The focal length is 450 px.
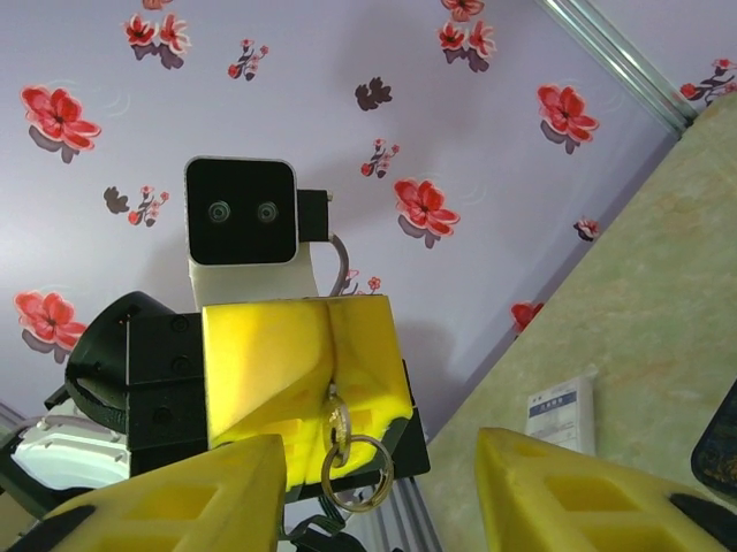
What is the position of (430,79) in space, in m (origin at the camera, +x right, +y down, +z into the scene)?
(0.091, -0.308, 0.697)

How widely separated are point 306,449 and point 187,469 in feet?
0.121

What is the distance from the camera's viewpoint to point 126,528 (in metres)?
0.059

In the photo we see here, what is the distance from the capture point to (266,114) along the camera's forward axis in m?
0.677

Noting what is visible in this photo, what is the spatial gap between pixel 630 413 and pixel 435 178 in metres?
0.438

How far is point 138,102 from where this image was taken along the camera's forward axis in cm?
65.6

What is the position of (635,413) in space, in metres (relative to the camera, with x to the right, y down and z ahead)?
(0.234, 0.122, 0.395)

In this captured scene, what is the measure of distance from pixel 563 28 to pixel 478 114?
7.67 inches

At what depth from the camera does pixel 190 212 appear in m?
0.166

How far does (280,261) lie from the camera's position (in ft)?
0.592

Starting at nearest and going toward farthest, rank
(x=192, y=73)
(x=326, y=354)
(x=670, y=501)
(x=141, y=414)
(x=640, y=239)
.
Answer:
(x=670, y=501) → (x=326, y=354) → (x=141, y=414) → (x=640, y=239) → (x=192, y=73)

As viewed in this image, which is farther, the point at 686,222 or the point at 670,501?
the point at 686,222

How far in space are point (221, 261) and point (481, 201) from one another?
0.608 m

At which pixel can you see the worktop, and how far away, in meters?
(656, 288), 0.482 meters

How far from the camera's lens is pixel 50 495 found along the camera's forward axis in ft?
1.204

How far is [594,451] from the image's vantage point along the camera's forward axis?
39.9 centimetres

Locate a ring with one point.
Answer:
(357, 477)

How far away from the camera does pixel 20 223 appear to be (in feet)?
2.127

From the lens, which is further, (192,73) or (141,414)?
(192,73)

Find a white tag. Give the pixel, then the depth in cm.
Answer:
(561,414), 43.5 cm
